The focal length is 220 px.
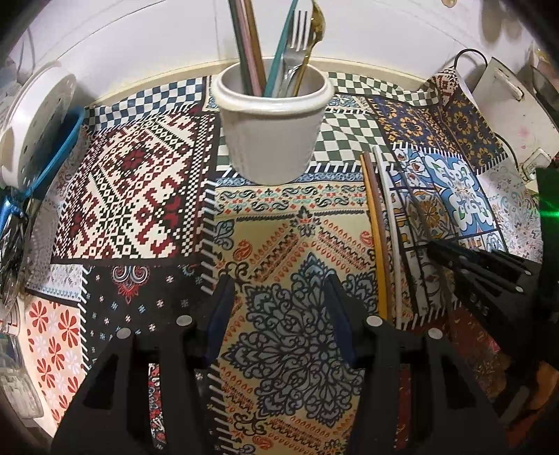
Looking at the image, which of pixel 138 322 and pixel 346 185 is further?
pixel 346 185

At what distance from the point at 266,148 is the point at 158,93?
25.1 centimetres

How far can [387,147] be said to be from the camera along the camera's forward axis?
0.23 metres

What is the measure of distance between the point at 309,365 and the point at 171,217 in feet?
0.56

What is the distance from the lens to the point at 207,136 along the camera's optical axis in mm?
224

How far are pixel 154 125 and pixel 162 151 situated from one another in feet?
0.22

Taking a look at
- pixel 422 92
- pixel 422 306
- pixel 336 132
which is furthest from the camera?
pixel 422 92

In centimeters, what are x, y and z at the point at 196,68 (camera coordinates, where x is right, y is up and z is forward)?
(-12.5, 23.7, 24.3)

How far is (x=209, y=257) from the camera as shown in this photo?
0.17 meters

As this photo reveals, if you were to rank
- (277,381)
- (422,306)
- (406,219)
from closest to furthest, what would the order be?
(277,381)
(422,306)
(406,219)

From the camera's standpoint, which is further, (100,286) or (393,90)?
(393,90)

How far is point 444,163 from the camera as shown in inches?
9.18

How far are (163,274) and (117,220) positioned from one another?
0.08m

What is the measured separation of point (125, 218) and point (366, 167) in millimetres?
255

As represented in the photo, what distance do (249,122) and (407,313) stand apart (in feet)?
0.64

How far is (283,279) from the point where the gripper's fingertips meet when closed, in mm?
32

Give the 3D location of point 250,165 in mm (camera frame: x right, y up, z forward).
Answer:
(-24, 51, 174)

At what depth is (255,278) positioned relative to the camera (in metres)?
0.16

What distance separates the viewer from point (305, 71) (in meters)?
0.15

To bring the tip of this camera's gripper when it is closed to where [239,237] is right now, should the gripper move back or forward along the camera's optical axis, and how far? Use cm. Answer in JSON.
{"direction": "forward", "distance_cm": 4.3}

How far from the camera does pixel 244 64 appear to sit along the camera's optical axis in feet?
0.46

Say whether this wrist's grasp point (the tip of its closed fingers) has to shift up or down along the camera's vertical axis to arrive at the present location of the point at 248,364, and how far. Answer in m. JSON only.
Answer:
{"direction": "down", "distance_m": 0.066}

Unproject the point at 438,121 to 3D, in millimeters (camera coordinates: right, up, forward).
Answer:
(298, 195, 286)

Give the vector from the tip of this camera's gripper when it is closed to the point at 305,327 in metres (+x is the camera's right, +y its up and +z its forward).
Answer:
(0.019, -0.041, 0.016)

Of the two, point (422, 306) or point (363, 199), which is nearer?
point (422, 306)

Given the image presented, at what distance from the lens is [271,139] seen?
143mm

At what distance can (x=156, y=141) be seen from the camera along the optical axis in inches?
8.71
